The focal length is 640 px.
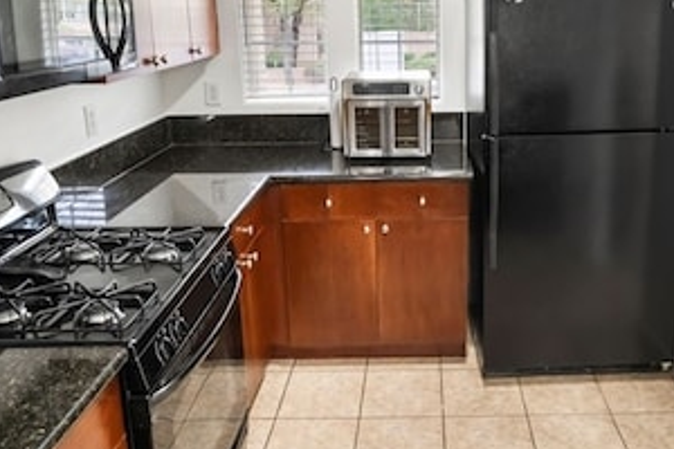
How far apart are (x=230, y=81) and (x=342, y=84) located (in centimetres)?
71

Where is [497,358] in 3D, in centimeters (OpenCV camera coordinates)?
(71, 57, 282)

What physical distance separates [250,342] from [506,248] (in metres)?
1.09

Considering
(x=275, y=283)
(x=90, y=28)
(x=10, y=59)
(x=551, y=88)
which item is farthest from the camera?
(x=275, y=283)

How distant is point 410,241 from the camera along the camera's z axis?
2835 mm

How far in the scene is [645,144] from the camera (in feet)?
8.01

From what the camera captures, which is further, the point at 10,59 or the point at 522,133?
the point at 522,133

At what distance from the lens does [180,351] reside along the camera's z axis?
1.72m

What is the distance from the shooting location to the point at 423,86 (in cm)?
286

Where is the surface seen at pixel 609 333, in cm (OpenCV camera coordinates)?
(119, 47, 273)

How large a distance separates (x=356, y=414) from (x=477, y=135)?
50.3 inches

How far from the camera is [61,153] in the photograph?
2.49 meters

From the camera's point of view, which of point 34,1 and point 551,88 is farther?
point 551,88

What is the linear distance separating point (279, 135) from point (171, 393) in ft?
6.20

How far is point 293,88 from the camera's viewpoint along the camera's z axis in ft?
11.0

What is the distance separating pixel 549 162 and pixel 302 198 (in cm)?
106

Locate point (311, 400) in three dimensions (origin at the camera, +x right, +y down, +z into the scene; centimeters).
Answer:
(-9, 72, 284)

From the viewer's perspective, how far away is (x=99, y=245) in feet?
6.76

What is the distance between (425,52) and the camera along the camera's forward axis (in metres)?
3.20

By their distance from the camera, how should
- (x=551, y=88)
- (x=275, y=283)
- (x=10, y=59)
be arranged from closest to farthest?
(x=10, y=59) → (x=551, y=88) → (x=275, y=283)

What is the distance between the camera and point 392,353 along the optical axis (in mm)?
3079

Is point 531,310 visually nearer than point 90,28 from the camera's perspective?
No

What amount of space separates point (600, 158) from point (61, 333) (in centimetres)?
197
